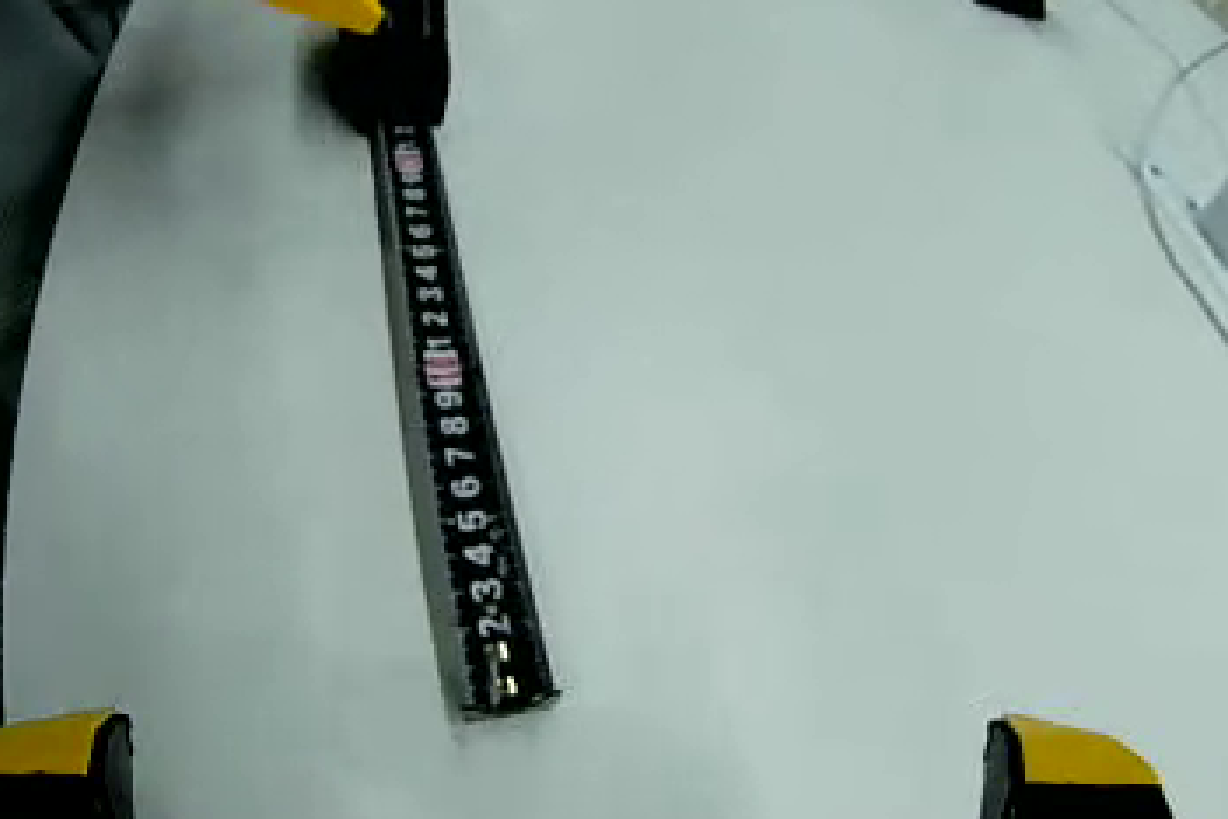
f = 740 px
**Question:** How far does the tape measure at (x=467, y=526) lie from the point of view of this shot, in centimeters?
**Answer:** ~18.7 cm

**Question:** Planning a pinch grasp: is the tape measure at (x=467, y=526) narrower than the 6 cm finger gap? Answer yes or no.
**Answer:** yes

